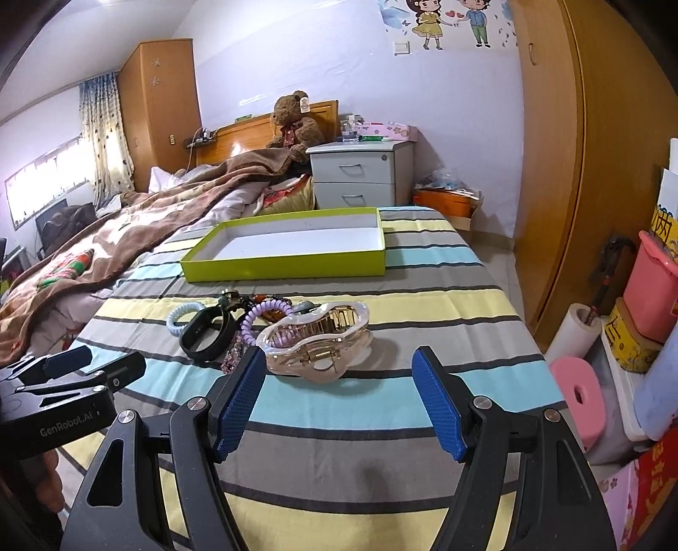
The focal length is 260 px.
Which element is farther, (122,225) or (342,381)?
(122,225)

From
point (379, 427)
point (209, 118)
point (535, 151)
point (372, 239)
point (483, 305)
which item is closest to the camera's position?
point (379, 427)

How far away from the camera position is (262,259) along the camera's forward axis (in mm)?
302

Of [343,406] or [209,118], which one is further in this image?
[209,118]

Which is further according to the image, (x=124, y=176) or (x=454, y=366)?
(x=124, y=176)

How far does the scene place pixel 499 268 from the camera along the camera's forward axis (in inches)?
45.65

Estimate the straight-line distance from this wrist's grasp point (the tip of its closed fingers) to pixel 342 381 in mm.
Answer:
72

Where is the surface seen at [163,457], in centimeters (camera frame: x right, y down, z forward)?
(-12.9, 12.9, 12.9)

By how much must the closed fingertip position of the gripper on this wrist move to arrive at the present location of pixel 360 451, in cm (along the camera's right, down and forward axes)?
(1.4, 7.0, 1.3)

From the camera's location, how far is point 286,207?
3.602ft

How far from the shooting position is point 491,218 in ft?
4.225

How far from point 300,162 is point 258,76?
1.059 meters

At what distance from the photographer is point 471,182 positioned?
1.236m

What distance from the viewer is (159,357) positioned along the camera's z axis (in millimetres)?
220

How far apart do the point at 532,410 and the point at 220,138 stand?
92.96 inches

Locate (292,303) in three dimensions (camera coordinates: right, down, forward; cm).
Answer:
(-4.7, 2.0, 27.5)

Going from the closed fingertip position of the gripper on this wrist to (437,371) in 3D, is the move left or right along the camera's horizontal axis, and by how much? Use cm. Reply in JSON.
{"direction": "right", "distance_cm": 3.8}

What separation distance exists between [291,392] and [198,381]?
8.8 centimetres

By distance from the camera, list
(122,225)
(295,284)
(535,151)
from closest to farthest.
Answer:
(295,284) → (535,151) → (122,225)

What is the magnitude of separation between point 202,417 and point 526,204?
53.58 inches

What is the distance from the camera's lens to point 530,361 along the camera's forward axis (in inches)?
6.75

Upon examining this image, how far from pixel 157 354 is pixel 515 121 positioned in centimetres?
162.6

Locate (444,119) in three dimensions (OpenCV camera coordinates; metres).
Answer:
(0.582, -0.895, 1.117)

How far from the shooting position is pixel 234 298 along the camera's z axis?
11.36 inches

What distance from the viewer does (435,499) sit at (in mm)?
106

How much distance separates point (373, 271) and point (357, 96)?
146.2 cm

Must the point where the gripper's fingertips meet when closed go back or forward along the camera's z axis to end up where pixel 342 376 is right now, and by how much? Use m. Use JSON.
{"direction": "forward", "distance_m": 0.066}
